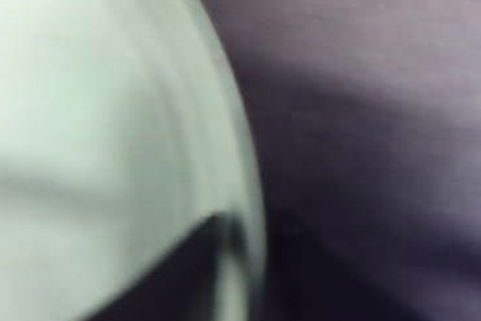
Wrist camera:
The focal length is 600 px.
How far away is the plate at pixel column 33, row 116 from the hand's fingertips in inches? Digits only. 2.4
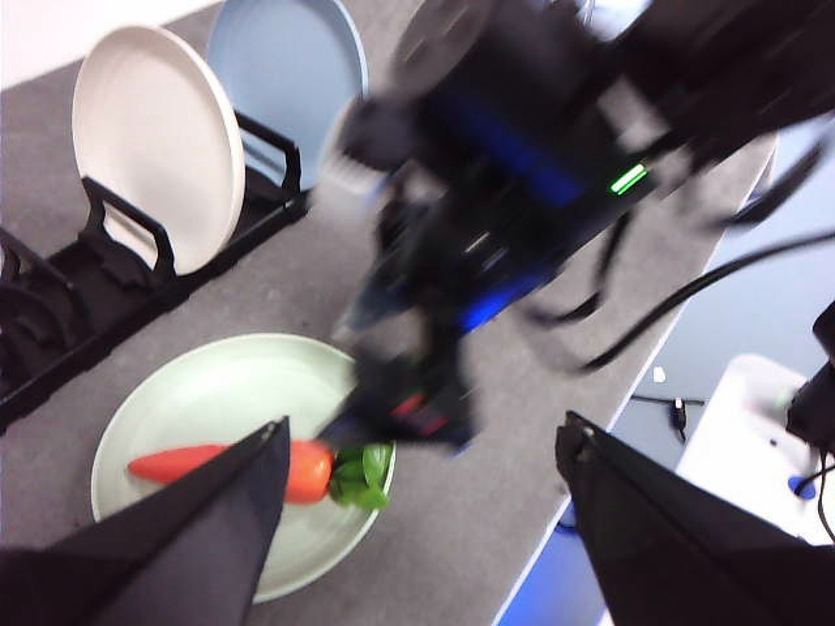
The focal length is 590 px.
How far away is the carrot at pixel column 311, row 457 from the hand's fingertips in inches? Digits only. 11.1
